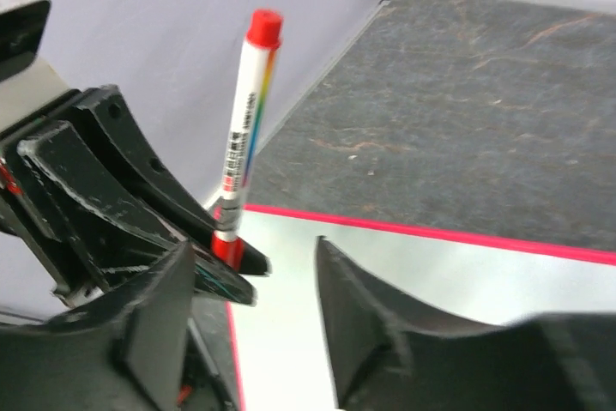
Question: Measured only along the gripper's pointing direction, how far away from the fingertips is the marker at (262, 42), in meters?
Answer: 0.021

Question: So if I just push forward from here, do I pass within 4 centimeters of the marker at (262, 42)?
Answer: No

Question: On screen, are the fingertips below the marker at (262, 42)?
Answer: Yes

